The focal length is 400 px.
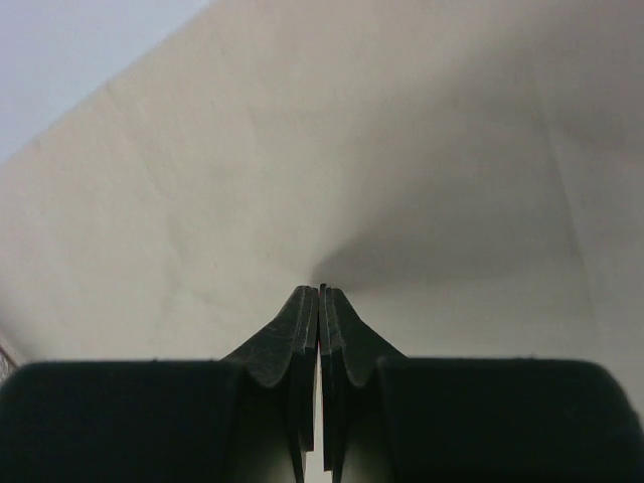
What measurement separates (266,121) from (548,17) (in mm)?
88

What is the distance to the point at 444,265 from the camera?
0.142 m

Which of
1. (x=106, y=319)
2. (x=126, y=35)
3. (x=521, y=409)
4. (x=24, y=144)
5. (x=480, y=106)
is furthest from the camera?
(x=106, y=319)

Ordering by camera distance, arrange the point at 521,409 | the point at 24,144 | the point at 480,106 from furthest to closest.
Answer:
the point at 24,144 > the point at 480,106 > the point at 521,409

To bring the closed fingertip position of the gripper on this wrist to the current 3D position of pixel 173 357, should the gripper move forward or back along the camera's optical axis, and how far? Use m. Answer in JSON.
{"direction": "forward", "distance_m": 0.051}

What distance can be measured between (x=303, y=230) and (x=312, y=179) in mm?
21

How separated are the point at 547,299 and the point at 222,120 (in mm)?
131

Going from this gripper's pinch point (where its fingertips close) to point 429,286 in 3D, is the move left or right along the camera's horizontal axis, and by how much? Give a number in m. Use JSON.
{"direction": "right", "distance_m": 0.044}

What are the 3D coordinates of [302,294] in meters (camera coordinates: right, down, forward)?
(-0.006, 0.017, 0.128)

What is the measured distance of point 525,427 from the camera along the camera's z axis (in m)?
0.029

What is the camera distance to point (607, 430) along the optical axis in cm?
2.9

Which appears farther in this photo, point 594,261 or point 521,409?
point 594,261

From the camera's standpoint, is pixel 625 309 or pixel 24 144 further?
pixel 24 144

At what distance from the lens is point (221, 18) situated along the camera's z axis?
129 mm

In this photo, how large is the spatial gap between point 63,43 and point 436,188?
0.148 meters

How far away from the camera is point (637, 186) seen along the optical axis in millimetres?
117

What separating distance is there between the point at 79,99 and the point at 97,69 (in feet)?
0.050

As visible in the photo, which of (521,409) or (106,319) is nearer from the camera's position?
(521,409)

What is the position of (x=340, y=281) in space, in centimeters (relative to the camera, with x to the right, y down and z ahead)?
(0.8, 1.6, 15.6)

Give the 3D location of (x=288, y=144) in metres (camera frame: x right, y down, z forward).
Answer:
(-0.011, -0.034, 0.139)

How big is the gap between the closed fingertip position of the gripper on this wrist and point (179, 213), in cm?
6.4

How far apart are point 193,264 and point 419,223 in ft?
0.317

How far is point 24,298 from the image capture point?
0.212 meters

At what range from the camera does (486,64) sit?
114 millimetres

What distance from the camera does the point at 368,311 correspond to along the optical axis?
0.520ft

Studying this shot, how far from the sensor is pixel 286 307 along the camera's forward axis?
115 mm

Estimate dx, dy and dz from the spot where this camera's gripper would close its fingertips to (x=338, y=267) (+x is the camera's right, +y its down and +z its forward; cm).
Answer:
(1.0, -0.8, 0.5)
